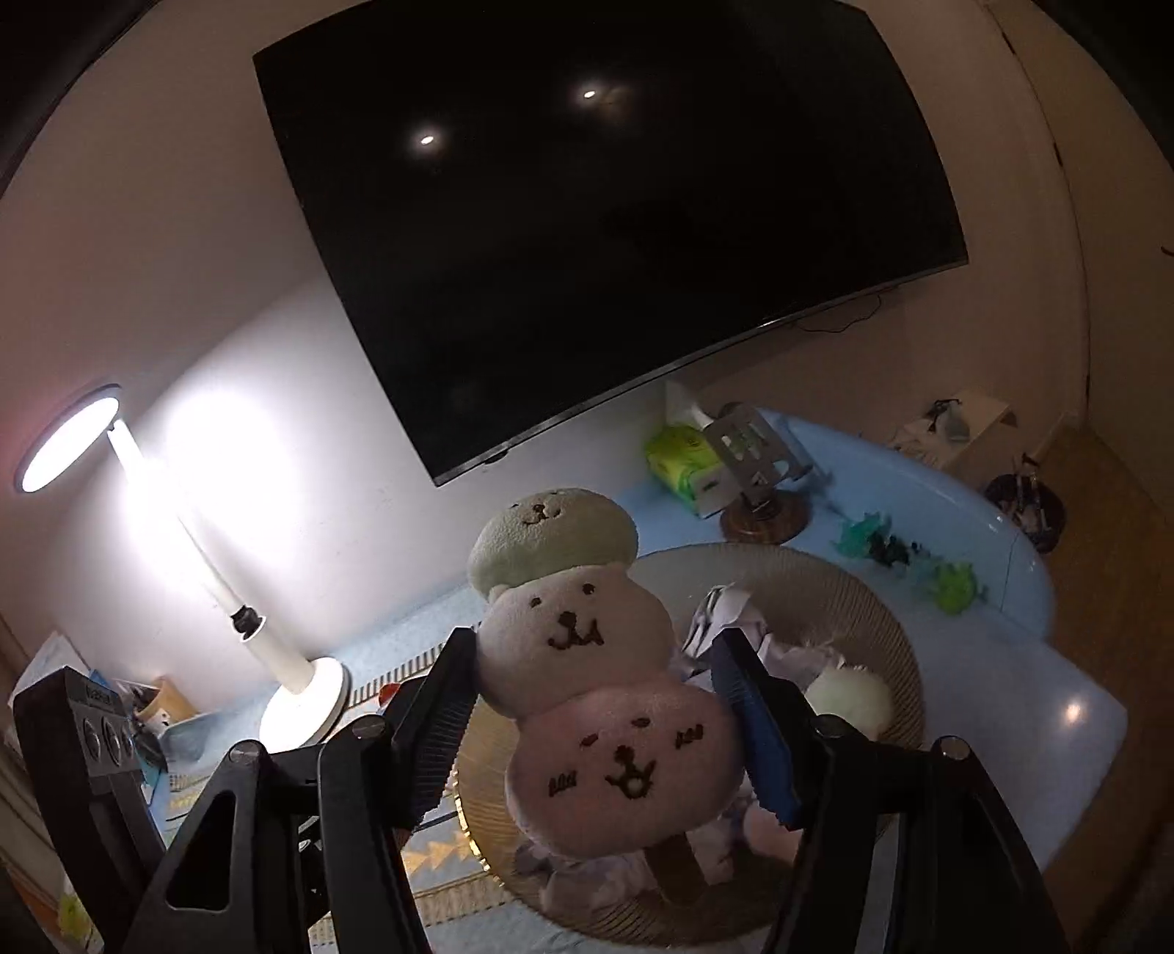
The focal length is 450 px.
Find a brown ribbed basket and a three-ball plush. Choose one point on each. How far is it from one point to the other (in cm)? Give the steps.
Brown ribbed basket: at (808, 601), depth ≈ 26.2 cm
Three-ball plush: at (556, 637), depth ≈ 10.2 cm
Difference in the image plane ≈ 14.8 cm
Depth difference = 26.2 − 10.2 = 16.0 cm
Straight-line distance = √(difference in the image plane² + depth difference²) = √(14.8² + 16.0²) = 21.8 cm
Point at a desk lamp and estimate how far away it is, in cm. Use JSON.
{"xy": [303, 710], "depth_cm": 41.6}
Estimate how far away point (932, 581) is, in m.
0.268
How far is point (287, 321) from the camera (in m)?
0.363
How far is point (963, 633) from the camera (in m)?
0.231
